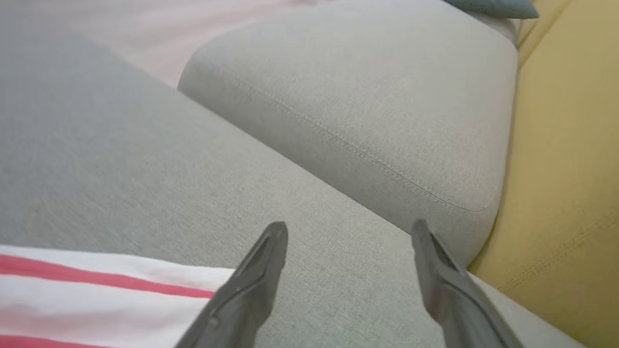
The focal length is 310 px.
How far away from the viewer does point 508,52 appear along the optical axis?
3.326ft

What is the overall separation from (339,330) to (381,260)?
81 mm

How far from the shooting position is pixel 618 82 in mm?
371

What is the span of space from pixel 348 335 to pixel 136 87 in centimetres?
32.7

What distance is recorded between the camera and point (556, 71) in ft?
2.158

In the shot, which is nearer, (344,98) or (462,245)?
(462,245)

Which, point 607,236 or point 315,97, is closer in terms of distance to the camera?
point 607,236

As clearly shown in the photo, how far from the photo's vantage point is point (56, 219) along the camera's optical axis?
217 millimetres

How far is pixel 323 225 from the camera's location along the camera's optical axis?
0.276 meters

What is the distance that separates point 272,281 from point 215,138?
0.265 m

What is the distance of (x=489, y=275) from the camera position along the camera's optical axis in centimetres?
40.9

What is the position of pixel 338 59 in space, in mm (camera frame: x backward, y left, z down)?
(-545, -50, -192)

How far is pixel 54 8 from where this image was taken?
3.744ft

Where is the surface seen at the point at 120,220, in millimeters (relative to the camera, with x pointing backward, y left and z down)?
(-227, 130, 33)

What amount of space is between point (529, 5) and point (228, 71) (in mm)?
1363

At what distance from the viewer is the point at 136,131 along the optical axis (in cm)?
30.0

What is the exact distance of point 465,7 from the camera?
1.239 meters

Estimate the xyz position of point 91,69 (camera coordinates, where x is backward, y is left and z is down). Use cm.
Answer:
(-36.0, 22.8, -10.9)

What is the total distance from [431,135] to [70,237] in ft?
1.458

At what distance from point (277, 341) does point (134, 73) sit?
0.336 meters

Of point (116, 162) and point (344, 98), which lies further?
point (344, 98)

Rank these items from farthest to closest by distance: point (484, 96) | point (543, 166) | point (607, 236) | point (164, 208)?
point (484, 96)
point (543, 166)
point (607, 236)
point (164, 208)

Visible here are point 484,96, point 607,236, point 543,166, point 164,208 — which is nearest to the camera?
point 164,208
